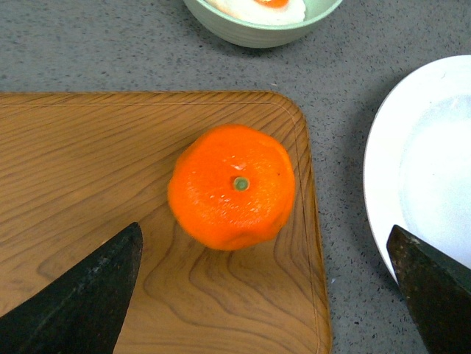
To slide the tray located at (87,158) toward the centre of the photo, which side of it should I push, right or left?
Left
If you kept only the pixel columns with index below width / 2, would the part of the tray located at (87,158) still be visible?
Yes
